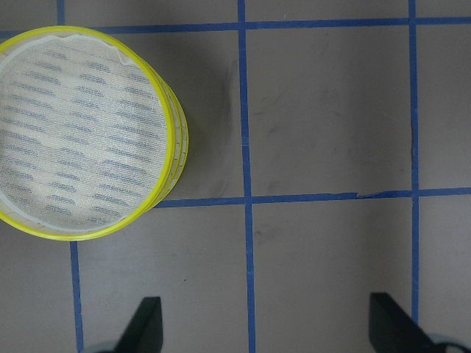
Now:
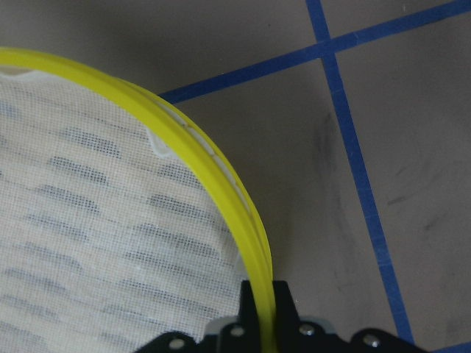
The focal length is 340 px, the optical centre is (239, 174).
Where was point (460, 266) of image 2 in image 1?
[282, 155]
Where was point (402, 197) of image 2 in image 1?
[262, 112]
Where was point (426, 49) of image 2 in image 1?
[290, 40]
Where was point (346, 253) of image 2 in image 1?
[227, 135]
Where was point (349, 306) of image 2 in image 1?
[222, 163]
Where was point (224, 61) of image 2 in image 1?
[188, 17]
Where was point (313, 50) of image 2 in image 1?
[235, 25]
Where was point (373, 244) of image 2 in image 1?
[242, 133]
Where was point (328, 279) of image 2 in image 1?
[215, 146]
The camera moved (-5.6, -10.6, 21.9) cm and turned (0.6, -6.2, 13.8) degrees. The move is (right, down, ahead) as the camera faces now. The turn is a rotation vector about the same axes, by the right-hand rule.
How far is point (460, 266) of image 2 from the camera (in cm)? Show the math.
Same point in image 1: (282, 155)
Lens distortion: small
With the camera's turn undone = (282, 155) rotated by (-0.6, 6.2, -13.8) degrees = (314, 144)
Disparity in x = 314 - 460 = -146 px
Pixels from centre = 314 - 239 = 75 px
Depth = (focal length × move right - pixels from centre × move ahead) / disparity = (340 × (-5.6) - 75 × 21.9) / (-146) = (-1904 - 1642.5) / (-146) = -3546.5 / (-146) = 24.3 cm
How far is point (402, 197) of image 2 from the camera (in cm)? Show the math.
Same point in image 1: (262, 112)
Lens distortion: small
With the camera's turn undone = (262, 112) rotated by (-0.6, 6.2, -13.8) degrees = (284, 107)
Disparity in x = 284 - 402 = -118 px
Pixels from centre = 284 - 239 = 45 px
Depth = (focal length × move right - pixels from centre × move ahead) / disparity = (340 × (-5.6) - 45 × 21.9) / (-118) = (-1904 - 985.5) / (-118) = -2889.5 / (-118) = 24.5 cm
